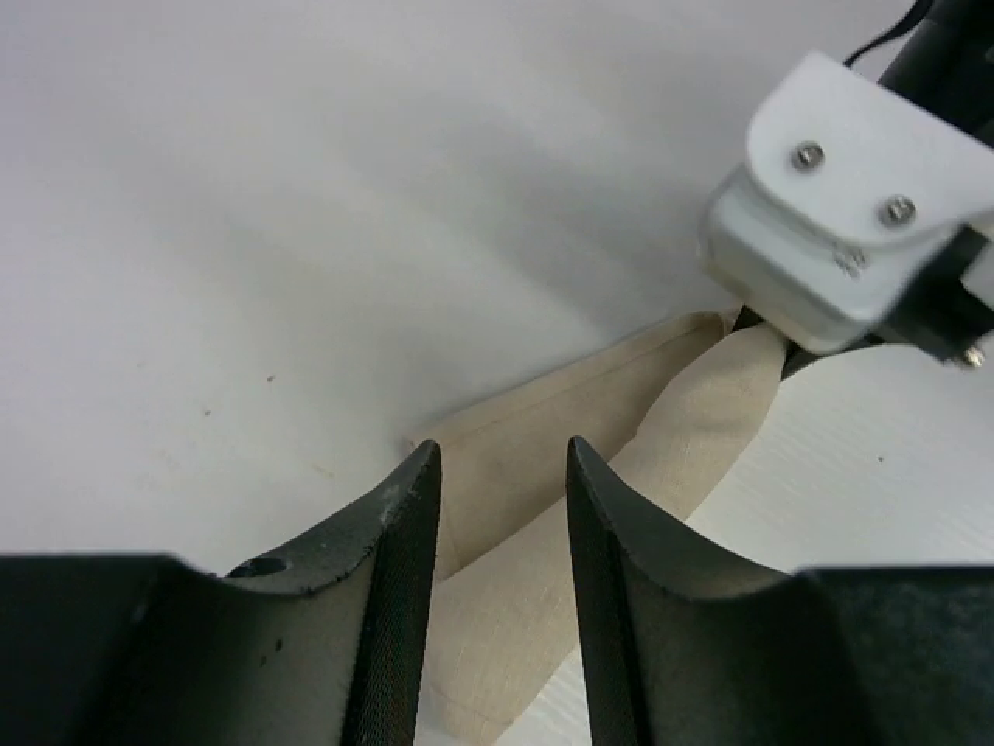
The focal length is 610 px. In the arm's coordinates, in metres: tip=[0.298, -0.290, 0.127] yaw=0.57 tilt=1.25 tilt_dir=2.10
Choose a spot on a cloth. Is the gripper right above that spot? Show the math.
Cloth: at (502, 625)
Going straight down, the gripper lands at: (471, 517)
Gap right in the picture: about 0.011 m
Gap up in the picture: about -0.043 m
Picture right, in the arm's axes = (cos(yaw), sin(yaw)) = (cos(0.57), sin(0.57)) = (0.842, 0.540)
Picture up, in the arm's axes = (-sin(yaw), cos(yaw)) = (-0.540, 0.842)
Move = gap right * picture right + gap up * picture up = 0.011 * (0.842, 0.540) + (-0.043) * (-0.540, 0.842) = (0.032, -0.030) m
New position = tip + move = (0.298, -0.290) + (0.032, -0.030) = (0.330, -0.320) m
Distance to move = sqrt(0.032^2 + (-0.030)^2) = 0.044 m
Lined up (within 0.02 m)? 0.044 >= 0.02, so no
